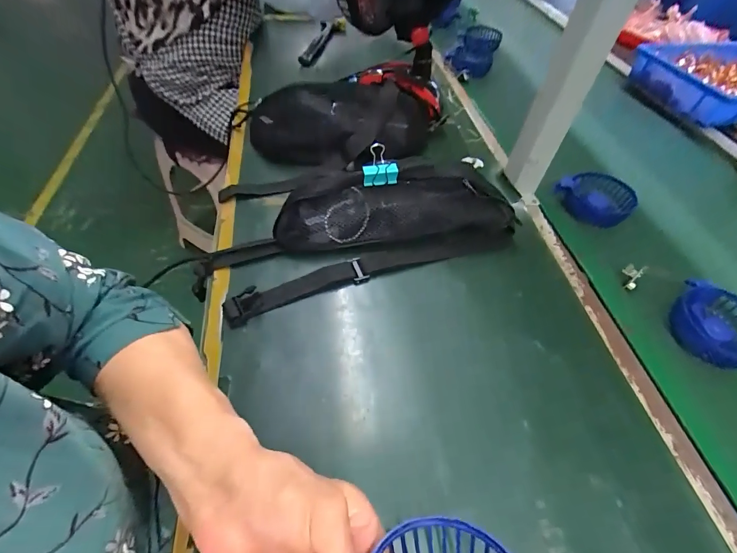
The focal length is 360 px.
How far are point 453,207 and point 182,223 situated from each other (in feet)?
3.553

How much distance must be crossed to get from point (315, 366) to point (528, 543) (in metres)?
0.222

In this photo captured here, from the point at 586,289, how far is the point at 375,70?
493 millimetres

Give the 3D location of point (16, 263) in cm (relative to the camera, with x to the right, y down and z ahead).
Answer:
(-22.1, -0.8, 22.8)

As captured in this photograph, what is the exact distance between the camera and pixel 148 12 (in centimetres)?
74.3

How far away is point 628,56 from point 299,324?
0.881m

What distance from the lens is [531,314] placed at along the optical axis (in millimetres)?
399

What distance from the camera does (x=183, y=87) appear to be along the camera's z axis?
2.693 feet

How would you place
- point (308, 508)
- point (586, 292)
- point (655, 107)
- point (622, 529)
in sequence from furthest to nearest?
point (655, 107)
point (586, 292)
point (622, 529)
point (308, 508)

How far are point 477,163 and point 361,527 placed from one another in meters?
0.506

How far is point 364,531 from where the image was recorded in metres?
0.218

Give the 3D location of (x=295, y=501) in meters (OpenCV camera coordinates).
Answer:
(-0.039, 0.120, 0.193)

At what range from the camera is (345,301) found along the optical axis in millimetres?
403

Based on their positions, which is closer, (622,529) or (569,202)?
(622,529)

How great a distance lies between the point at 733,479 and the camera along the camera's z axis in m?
0.429

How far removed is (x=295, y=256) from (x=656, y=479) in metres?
0.399

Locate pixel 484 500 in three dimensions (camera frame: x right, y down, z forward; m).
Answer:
(0.095, 0.182, 0.295)

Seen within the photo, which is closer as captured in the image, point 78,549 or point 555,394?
point 78,549

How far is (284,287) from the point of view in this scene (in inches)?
16.04

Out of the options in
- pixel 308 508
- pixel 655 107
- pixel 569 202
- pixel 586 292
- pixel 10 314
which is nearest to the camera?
pixel 308 508

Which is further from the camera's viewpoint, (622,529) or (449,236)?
(449,236)

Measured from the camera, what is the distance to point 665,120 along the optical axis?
2.560 ft

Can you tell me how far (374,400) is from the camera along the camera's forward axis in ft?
1.124
